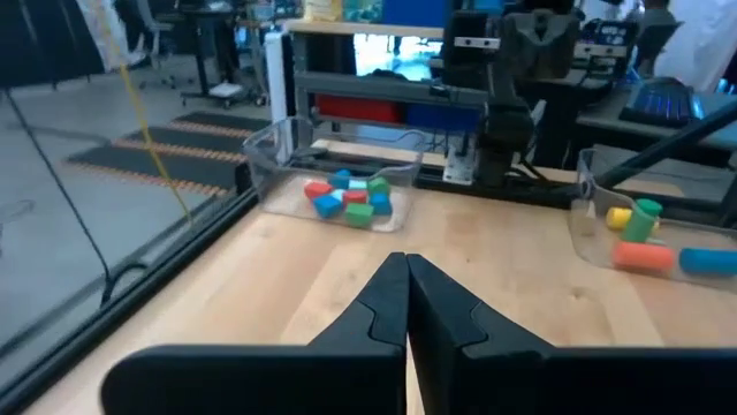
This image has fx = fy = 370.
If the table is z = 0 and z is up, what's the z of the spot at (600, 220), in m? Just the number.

0.040

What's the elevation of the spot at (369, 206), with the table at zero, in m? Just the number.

0.034

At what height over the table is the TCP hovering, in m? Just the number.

0.230

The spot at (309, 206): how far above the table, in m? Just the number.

0.017

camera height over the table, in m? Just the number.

0.302

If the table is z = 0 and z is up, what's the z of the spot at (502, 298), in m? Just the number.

0.000

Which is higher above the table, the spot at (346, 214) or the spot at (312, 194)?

spot at (312, 194)

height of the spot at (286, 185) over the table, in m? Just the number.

0.044

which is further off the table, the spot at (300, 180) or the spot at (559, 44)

spot at (559, 44)

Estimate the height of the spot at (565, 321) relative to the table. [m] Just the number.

0.000

